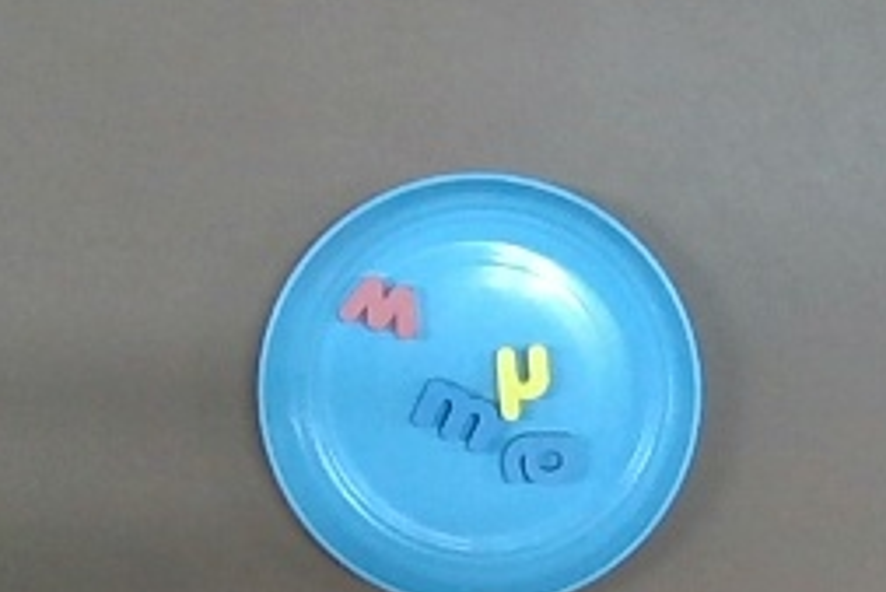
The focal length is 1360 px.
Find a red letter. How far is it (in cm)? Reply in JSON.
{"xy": [379, 306], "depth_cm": 61.7}
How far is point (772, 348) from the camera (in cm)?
63.4
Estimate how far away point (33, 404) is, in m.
0.63
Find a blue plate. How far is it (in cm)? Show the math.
Position in the image: (481, 380)
Edges: (260, 392), (698, 392)
Apparent size = 698 − 260 = 438 px
Physical size ≈ 19.7 cm
Distance = focal length × physical size / apparent size = 1360 × 19.7 / 438 = 61.2 cm
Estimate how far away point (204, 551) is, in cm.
63.5
